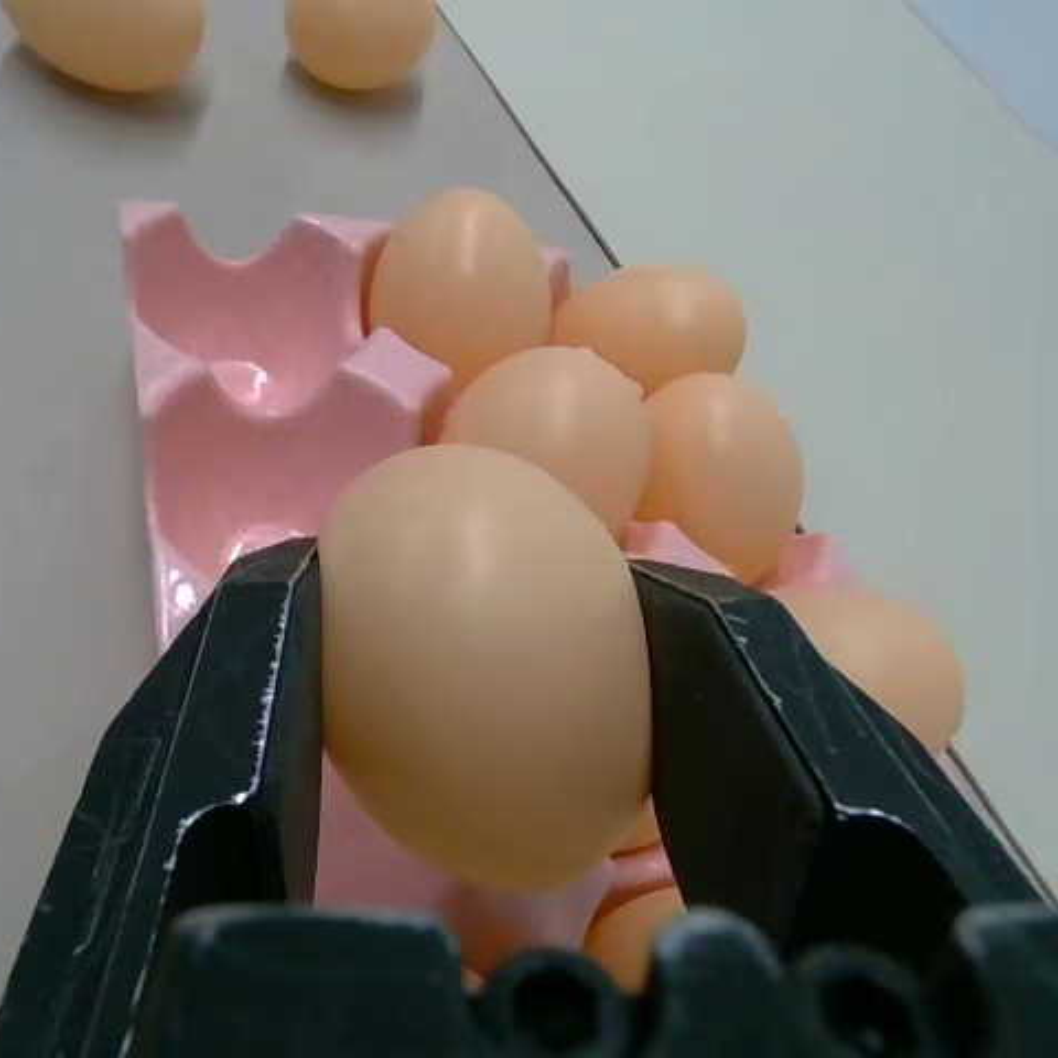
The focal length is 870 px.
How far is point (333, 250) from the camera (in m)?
0.18
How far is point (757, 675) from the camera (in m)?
0.07
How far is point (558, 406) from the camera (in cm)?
14.8
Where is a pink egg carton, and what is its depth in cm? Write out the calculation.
Location: (236, 452)
Endpoints: (142, 424), (445, 398)
Span in the image = √((445 − 142)² + (424 − 398)²) = 304 px
Real span ≈ 5.6 cm
Distance from the camera = focal length × real span / span in the image = 870 × 5.6 / 304 = 16.0 cm
